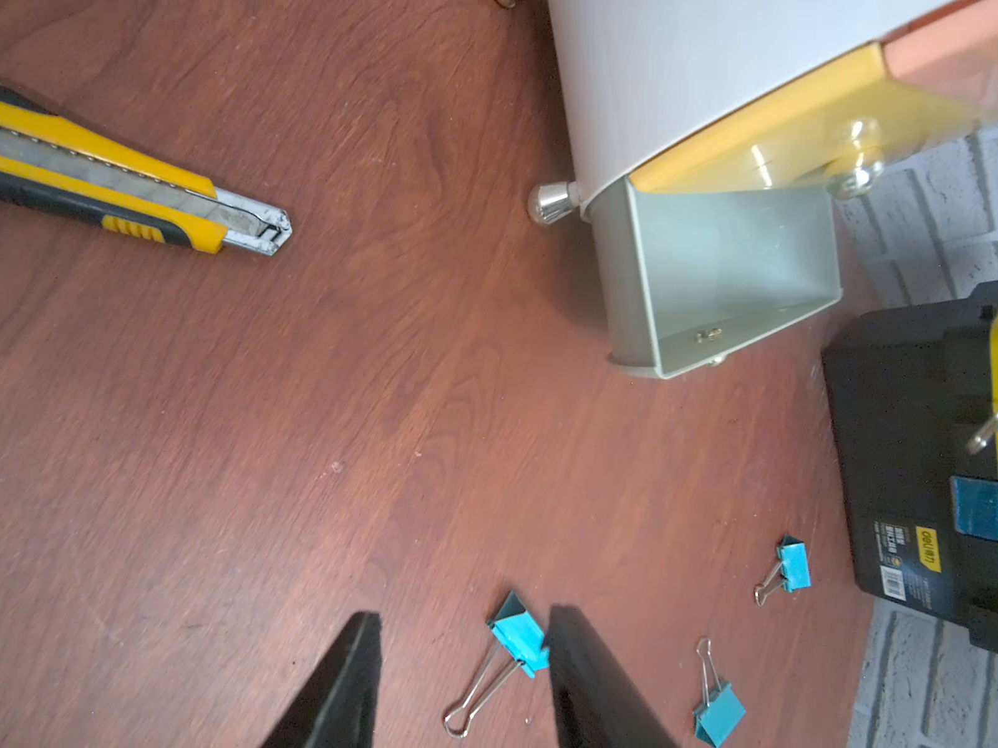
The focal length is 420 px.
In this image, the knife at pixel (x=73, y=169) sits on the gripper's left.
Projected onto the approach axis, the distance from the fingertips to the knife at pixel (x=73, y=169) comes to 10.3cm.
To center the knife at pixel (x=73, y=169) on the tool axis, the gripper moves 14.1cm left and 8.4cm up.
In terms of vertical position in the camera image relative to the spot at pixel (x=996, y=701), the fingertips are further up.
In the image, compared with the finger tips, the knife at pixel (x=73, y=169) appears higher.
